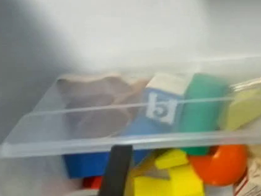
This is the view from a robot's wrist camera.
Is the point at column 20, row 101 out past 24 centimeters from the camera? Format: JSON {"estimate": true}
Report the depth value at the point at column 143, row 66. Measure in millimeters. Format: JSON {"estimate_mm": 384}
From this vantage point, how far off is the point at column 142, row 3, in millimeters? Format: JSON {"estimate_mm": 345}
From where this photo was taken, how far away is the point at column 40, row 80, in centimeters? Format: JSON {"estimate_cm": 41.0}
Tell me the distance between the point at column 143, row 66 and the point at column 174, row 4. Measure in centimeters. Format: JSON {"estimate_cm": 6.4}
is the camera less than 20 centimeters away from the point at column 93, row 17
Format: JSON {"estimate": false}
